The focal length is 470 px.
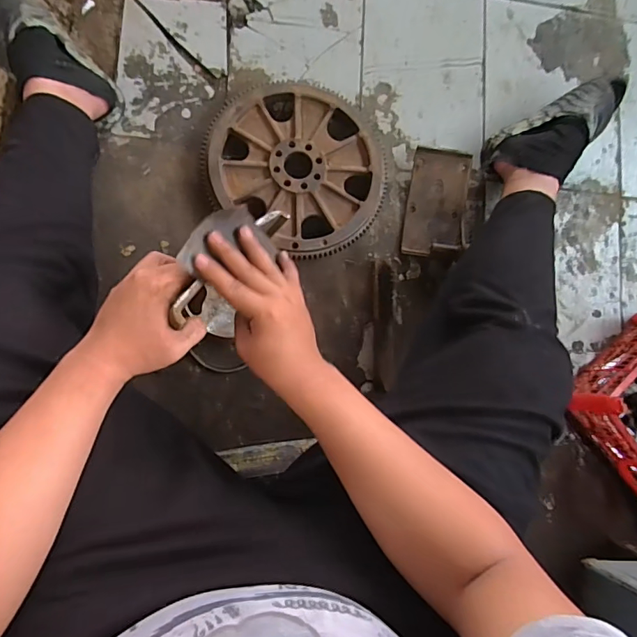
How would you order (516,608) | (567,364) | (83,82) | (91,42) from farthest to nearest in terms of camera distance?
(91,42) → (83,82) → (567,364) → (516,608)

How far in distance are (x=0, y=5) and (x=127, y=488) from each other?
735 millimetres

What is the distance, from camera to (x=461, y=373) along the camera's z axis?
0.588m

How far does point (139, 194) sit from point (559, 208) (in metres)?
0.781

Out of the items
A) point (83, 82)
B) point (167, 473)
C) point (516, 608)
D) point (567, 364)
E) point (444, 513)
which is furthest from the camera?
point (83, 82)

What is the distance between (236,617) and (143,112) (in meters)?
0.764

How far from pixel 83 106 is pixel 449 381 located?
2.204 feet

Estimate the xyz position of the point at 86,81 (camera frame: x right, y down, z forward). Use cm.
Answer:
(-36.2, -36.9, 72.1)

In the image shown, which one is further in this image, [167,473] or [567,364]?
[567,364]

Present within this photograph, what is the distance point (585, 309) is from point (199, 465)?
772 mm

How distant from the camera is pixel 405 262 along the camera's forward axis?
0.862m

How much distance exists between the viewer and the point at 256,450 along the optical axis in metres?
0.748

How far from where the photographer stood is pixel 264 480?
0.580 m

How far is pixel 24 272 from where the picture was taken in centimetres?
49.6

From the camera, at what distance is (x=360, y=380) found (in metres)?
0.836

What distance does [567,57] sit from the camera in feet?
2.993

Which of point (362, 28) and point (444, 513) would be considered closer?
point (444, 513)

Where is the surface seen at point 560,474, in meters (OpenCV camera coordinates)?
(0.433, 0.280, 0.850)

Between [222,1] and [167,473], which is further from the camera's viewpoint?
[222,1]

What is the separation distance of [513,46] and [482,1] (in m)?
0.102

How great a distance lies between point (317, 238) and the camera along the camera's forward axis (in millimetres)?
793

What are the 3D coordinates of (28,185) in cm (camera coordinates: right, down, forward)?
(-36.3, -16.7, 58.0)

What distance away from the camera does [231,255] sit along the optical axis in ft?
1.548
